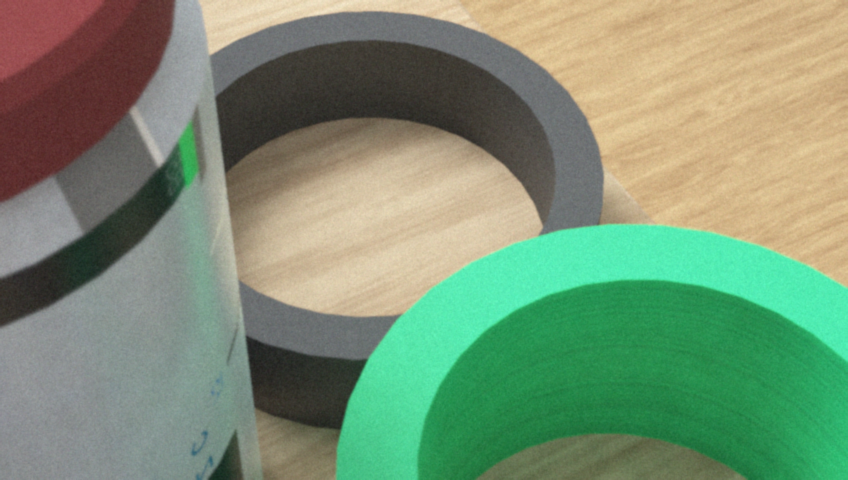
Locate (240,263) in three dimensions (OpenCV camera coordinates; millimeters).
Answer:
(-39, 5, 302)

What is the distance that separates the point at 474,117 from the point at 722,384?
93 millimetres

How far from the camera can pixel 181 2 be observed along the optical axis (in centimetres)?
17.0

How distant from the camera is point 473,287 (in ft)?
0.78

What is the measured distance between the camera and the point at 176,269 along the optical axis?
17.0cm

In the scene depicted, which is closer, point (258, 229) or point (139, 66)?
point (139, 66)

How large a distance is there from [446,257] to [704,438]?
2.68 inches

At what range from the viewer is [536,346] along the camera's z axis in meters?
0.25

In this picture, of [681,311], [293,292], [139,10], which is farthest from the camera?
[293,292]

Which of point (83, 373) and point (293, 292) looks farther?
point (293, 292)

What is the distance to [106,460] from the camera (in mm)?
179

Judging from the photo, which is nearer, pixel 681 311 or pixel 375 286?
pixel 681 311

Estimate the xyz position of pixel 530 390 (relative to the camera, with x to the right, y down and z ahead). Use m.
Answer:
(0.019, 0.027, 0.258)

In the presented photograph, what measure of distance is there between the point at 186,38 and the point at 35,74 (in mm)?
32

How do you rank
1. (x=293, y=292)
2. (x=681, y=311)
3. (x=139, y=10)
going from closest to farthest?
(x=139, y=10), (x=681, y=311), (x=293, y=292)

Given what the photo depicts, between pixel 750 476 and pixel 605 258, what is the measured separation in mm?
58

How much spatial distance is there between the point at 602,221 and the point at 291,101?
0.244ft

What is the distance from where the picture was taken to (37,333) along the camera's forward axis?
0.508ft

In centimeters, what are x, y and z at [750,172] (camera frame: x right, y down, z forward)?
(36.0, -7.5, 157.4)

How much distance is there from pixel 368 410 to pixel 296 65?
114 millimetres

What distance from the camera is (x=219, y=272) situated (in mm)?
186

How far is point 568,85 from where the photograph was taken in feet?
5.44

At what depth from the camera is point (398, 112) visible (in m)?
0.33
